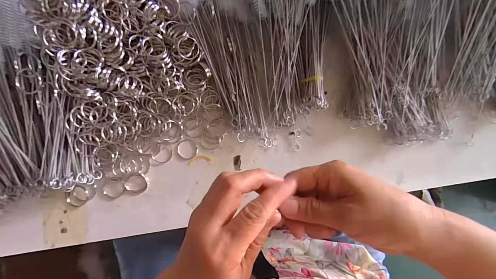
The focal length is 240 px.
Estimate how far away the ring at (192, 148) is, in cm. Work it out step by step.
Edge pixels: (176, 149), (198, 149)
Actual span: about 2.7 cm
Span in pixels = 198 - 176 = 22 px
Depth = focal length * actual span / span in pixels = 240 * 2.7 / 22 = 29.5 cm
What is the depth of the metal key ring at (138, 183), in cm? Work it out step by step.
Edge pixels: (123, 183), (148, 183)
Actual span: about 2.9 cm
Span in pixels = 148 - 123 = 25 px
Depth = focal length * actual span / span in pixels = 240 * 2.9 / 25 = 27.8 cm
